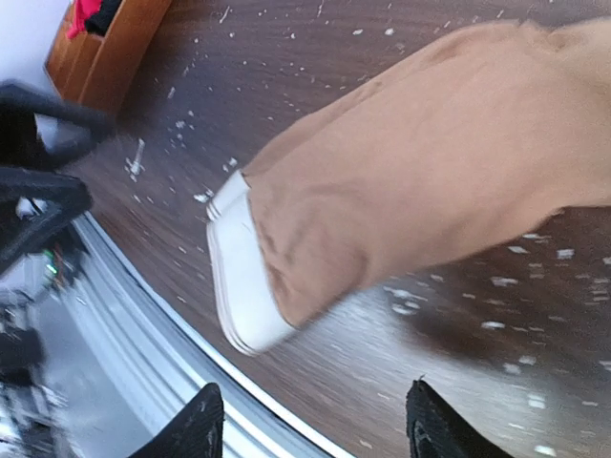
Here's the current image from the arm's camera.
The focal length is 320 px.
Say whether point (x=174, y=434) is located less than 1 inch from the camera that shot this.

no

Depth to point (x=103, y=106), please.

I'd estimate 10.8 inches.

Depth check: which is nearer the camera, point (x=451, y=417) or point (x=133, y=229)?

Point (x=451, y=417), it seems.

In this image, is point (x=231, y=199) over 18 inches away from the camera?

no

